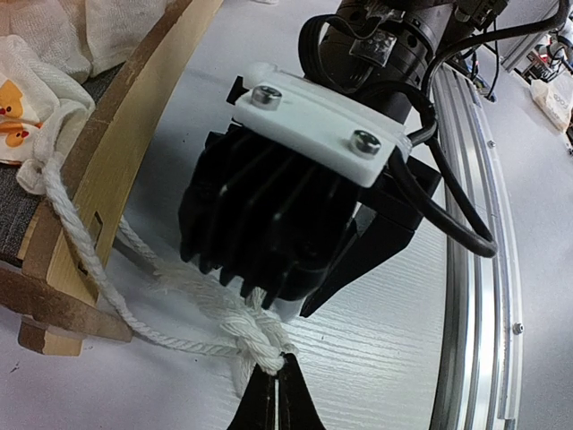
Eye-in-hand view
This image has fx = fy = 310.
[request] Depth of the point at 166,243 from the viewer? Use a full sentence.
[reply] By my estimate, the point at 166,243 is 18 cm from the camera.
[request] How far does the point at 467,54 lie from the point of view of this shot? Use a full sentence.
[reply] The z-distance from the camera to the point at 467,54 is 45 cm.
[request] depth check: the point at 114,146 vs the point at 394,304, which is farther
Use a full sentence.
[reply] Of the pair the point at 114,146 and the point at 394,304, the one farther out is the point at 394,304.
